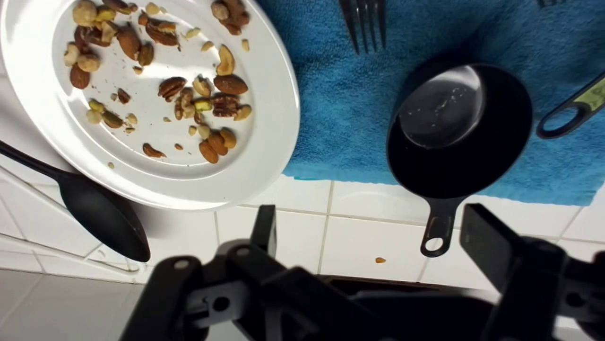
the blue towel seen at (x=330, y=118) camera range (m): 0.263
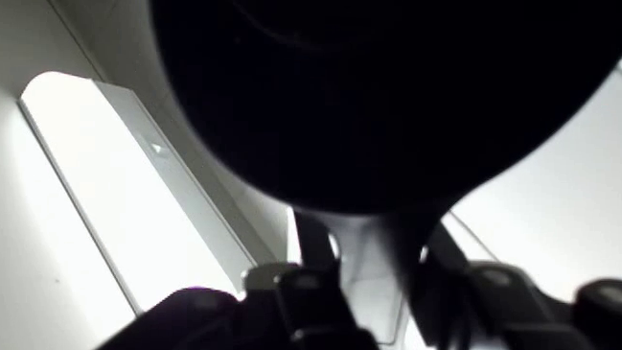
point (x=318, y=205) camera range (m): 0.127
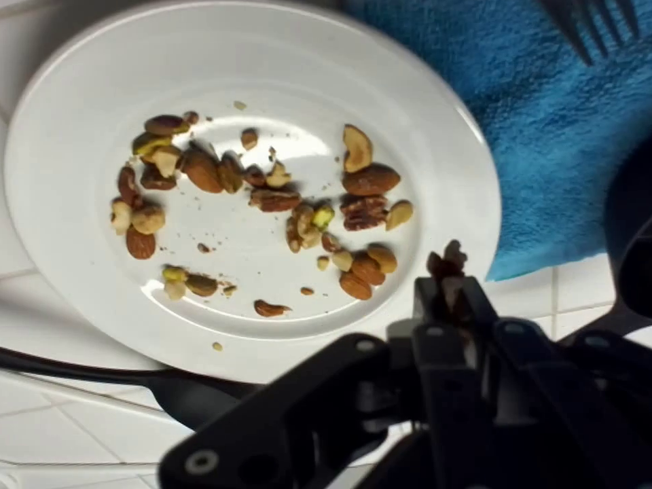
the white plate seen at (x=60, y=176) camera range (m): 0.208
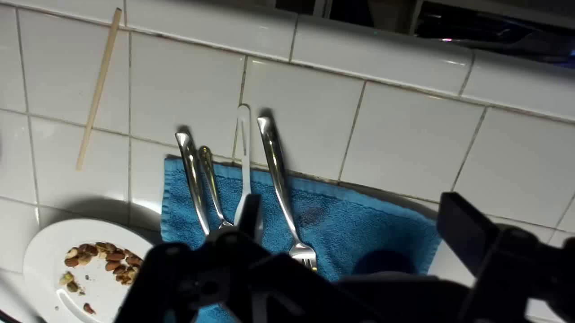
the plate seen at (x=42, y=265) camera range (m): 0.394
